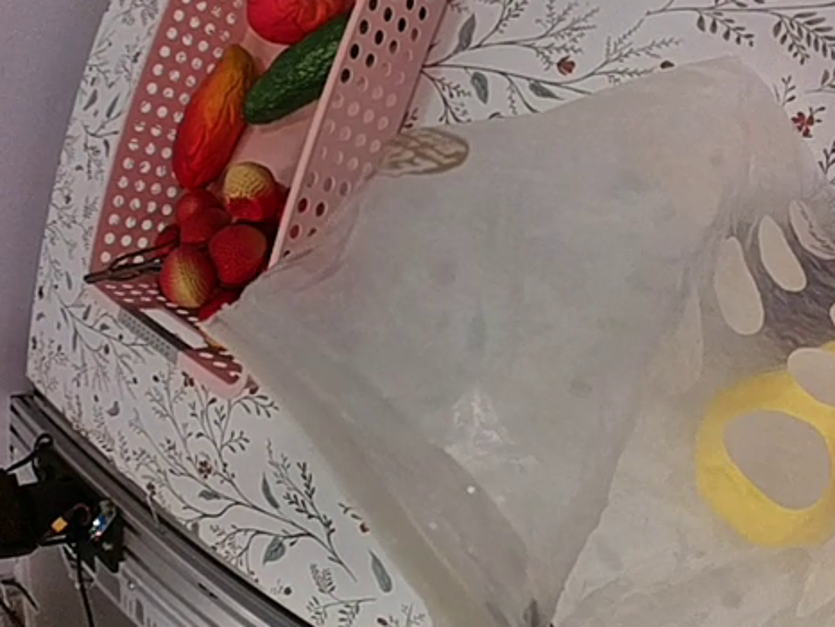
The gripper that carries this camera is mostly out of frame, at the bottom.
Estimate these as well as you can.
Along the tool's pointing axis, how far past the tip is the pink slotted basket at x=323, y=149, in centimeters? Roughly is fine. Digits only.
26
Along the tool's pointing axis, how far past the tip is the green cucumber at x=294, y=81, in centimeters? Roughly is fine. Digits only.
34
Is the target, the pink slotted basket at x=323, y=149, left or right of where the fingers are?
left
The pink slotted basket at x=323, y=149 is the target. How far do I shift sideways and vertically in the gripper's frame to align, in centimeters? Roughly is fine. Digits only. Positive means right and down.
-10, -3
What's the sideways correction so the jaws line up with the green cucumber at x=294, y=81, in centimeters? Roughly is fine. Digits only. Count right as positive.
-14
